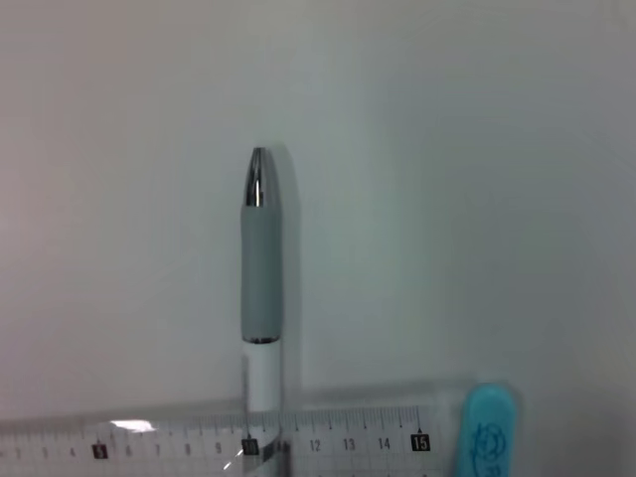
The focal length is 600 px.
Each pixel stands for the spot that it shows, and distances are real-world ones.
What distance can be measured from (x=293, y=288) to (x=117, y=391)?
6.6 centimetres

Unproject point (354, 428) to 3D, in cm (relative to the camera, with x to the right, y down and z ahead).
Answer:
(1.3, 5.7, 18.4)

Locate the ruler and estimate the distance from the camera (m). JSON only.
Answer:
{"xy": [200, 436], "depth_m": 0.190}

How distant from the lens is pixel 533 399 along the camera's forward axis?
178 mm

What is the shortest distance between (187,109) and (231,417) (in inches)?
3.71

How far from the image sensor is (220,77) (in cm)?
17.3

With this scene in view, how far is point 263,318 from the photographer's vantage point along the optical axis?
0.17 m

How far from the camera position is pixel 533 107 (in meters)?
0.17

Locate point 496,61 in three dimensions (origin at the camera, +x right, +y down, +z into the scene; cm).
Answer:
(5.0, -4.9, 16.5)

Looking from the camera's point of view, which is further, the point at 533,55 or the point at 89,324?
the point at 89,324

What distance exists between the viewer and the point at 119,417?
19.3 centimetres

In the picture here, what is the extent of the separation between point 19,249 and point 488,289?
0.465ft

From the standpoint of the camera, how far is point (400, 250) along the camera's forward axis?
17.6cm

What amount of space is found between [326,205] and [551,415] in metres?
0.09

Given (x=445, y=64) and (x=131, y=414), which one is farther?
(x=131, y=414)

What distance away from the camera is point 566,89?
0.540 ft

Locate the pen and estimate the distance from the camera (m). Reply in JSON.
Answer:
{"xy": [262, 278], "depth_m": 0.172}

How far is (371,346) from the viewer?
0.592 feet
